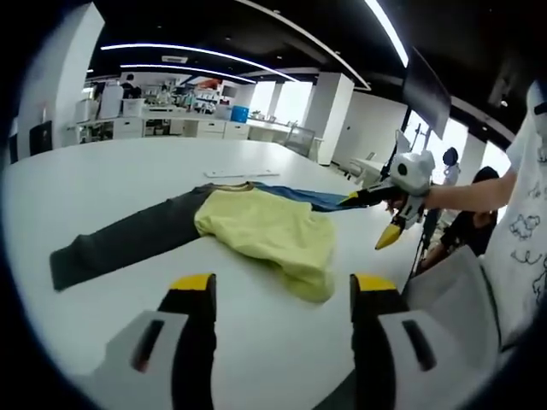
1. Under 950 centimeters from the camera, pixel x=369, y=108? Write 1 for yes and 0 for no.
1
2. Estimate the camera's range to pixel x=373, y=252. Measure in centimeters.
39.2 centimeters
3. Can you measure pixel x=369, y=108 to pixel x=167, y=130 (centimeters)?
563.9 centimeters
